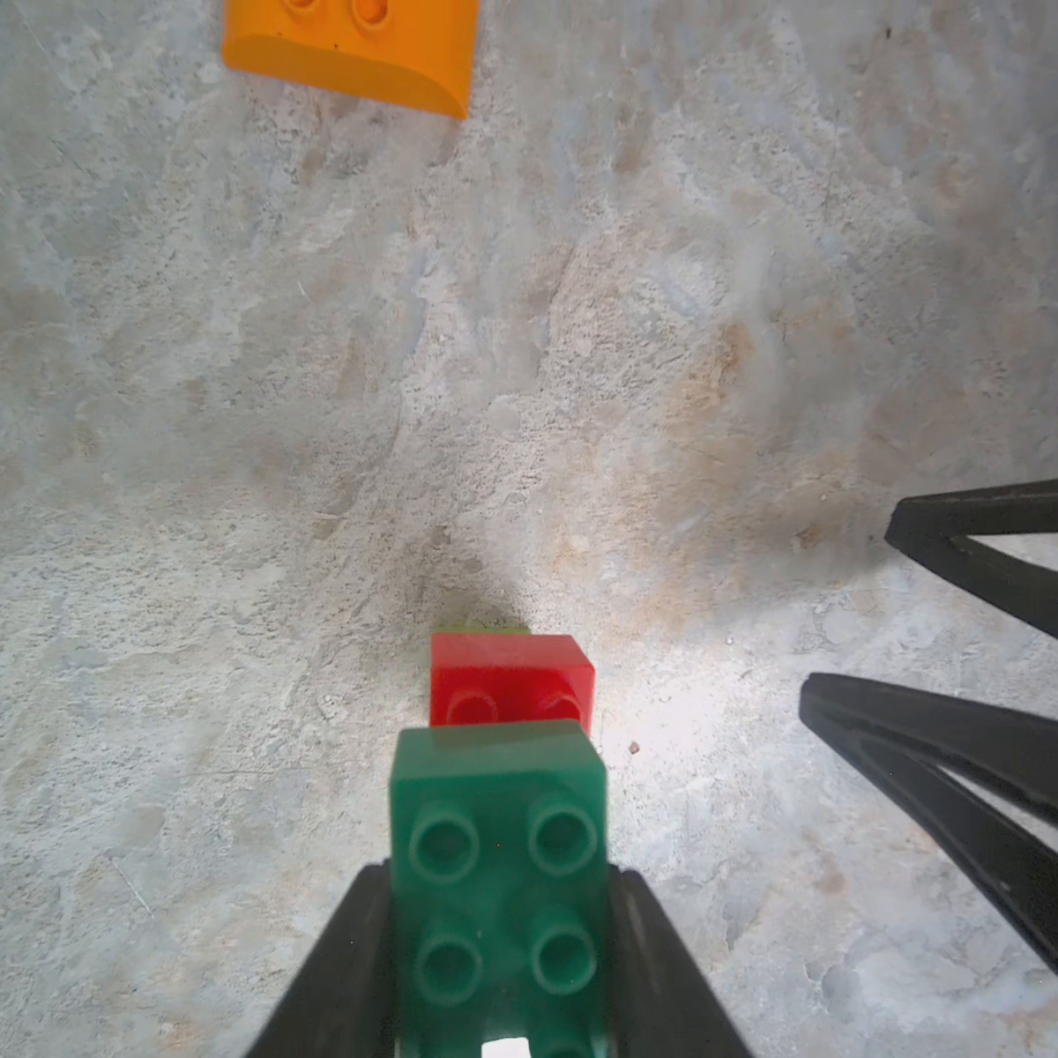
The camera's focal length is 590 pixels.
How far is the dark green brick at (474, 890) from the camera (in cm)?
7.8
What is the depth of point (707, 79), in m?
0.16
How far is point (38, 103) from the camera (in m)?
0.14
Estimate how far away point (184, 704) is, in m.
0.18
